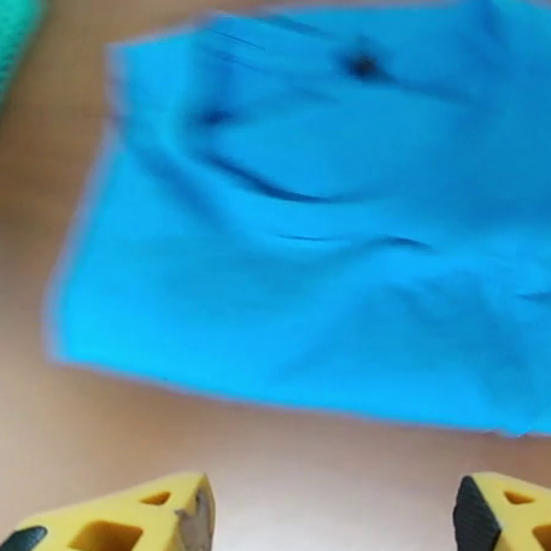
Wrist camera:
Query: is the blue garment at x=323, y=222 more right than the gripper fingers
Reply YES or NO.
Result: NO.
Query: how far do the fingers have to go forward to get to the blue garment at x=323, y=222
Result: 0.131 m.
